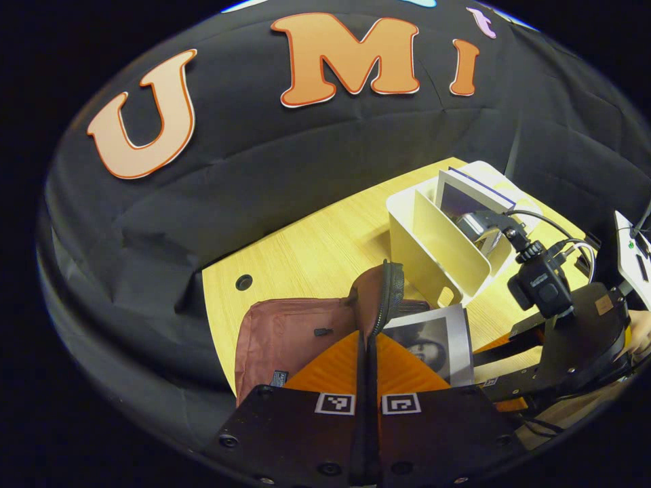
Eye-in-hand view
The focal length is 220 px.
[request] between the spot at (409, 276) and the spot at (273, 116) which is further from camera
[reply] spot at (409, 276)
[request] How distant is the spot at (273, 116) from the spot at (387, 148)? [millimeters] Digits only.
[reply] 366
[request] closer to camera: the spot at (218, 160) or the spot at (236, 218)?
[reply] spot at (218, 160)
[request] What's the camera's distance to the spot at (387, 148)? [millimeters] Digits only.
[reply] 584
